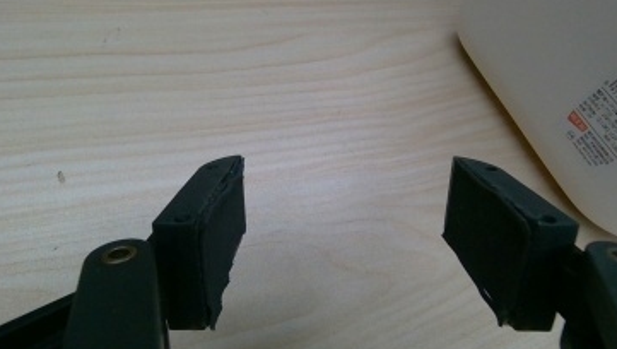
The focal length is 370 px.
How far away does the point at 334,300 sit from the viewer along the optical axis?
13.8 cm

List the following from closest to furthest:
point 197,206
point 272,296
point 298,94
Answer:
1. point 197,206
2. point 272,296
3. point 298,94

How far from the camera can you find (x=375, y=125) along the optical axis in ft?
0.609

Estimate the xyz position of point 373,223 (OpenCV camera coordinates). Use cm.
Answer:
(2.8, 2.1, 15.7)

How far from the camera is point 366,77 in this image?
0.663ft

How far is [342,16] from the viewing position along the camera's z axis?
0.228 m

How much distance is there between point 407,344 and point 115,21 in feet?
0.673

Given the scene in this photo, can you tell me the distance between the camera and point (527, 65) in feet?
0.576

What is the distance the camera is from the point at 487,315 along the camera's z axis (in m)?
0.144

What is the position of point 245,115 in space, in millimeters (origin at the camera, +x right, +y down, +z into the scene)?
(-30, -28, 175)

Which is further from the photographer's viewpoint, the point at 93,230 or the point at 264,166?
the point at 264,166

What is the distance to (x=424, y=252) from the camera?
15.4 cm

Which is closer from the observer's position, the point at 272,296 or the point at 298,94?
the point at 272,296

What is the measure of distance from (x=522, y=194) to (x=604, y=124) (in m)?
0.103

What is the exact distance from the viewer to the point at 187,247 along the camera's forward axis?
0.069m

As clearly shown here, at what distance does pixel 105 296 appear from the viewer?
5.8 cm

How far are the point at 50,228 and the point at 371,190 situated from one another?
0.125m

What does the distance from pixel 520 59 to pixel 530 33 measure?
0.013m

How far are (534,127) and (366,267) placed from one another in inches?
4.39

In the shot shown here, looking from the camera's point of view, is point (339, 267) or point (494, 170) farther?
point (339, 267)

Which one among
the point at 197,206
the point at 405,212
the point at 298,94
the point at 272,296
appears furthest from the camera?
the point at 298,94

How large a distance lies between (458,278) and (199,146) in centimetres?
12.2

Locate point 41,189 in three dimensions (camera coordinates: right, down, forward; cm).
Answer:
(-10.1, 0.5, 14.1)
